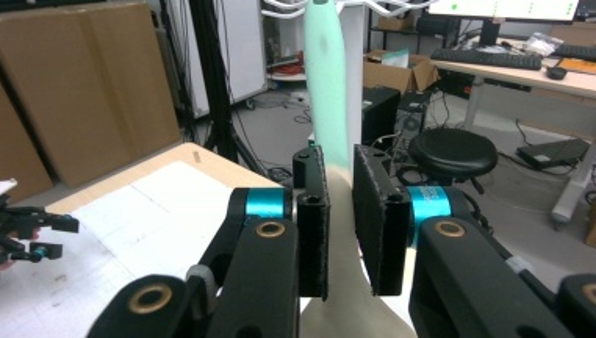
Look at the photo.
point (562,140) z distance from camera:
7 ft.
shallower of point (501,190) and point (585,237):
Point (585,237).
camera distance point (538,182) minus point (455,146):
2 ft.
point (532,213) depth estimate:
5 ft.
distance between point (538,182) and point (562,140):
2 ft.
viewer distance to point (69,32):
6 ft.
direct distance point (455,146)–point (69,32):
6 ft.
